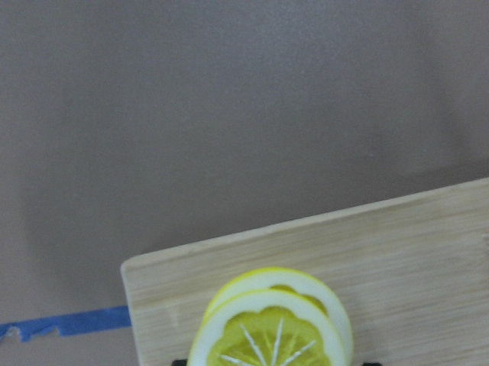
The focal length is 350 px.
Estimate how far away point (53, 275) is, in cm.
16.8
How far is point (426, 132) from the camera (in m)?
0.163
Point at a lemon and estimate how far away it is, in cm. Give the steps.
Position in the image: (262, 327)
Edges: (200, 327), (335, 327)
Size in the image = 335 − 200 = 135 px
Actual size ≈ 4.7 cm
Depth = focal length × actual size ÷ size in the image = 350 × 4.7 ÷ 135 = 12.2 cm
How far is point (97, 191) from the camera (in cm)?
16.9
